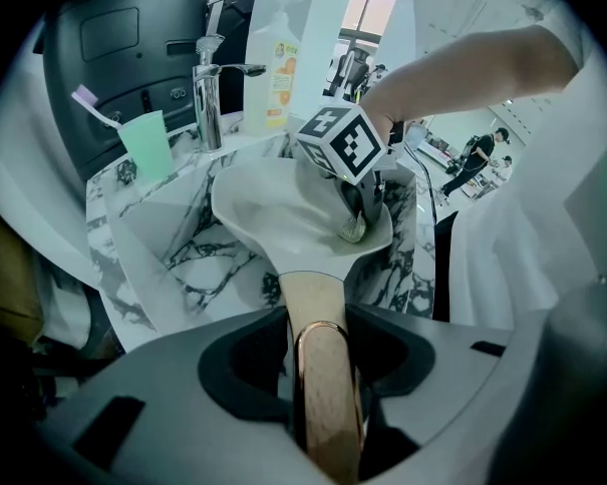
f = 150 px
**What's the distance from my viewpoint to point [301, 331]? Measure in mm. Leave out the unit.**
88

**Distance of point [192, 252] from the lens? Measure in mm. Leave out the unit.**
262

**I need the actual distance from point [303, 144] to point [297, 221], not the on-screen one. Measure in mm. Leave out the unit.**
176

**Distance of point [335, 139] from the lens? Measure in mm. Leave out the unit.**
134

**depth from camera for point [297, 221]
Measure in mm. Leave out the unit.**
326

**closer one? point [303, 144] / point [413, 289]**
point [413, 289]

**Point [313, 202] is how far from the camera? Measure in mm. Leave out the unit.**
359

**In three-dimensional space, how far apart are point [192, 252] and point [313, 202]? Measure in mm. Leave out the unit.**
285

